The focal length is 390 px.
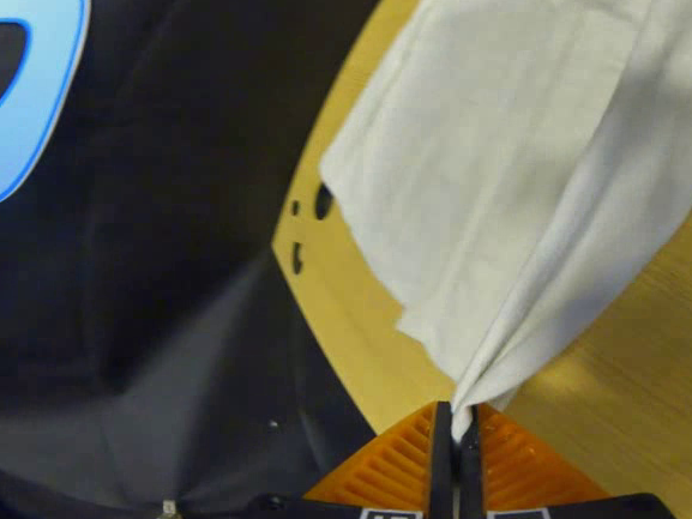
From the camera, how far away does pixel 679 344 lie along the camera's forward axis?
126 mm

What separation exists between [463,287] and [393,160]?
153mm

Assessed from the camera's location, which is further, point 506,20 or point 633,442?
point 506,20

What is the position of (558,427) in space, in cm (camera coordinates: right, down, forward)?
(11.5, 11.6, 17.9)

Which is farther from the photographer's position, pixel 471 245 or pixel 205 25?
pixel 205 25

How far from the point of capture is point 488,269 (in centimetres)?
22.8

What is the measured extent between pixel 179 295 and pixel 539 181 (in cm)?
50.5

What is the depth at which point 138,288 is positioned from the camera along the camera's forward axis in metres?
0.48

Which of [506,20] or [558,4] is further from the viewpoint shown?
[506,20]

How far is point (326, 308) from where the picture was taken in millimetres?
431

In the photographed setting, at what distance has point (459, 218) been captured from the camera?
0.25 metres

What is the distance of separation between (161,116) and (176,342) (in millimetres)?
354

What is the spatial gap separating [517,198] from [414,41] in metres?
0.24

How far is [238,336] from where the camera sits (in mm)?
585

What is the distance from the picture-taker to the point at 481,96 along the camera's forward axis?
0.796ft

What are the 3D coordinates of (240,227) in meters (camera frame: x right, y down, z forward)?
(-0.159, -0.051, 0.555)

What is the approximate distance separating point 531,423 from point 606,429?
51 mm

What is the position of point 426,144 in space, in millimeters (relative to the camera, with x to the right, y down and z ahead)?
(62, -106, 292)

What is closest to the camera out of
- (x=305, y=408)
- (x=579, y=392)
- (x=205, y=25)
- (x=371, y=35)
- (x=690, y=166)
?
(x=690, y=166)

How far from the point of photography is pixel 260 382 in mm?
588

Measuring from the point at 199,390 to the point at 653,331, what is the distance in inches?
23.03

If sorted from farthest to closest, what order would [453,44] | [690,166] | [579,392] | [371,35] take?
[371,35] → [453,44] → [579,392] → [690,166]

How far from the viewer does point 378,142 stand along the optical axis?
1.164 ft
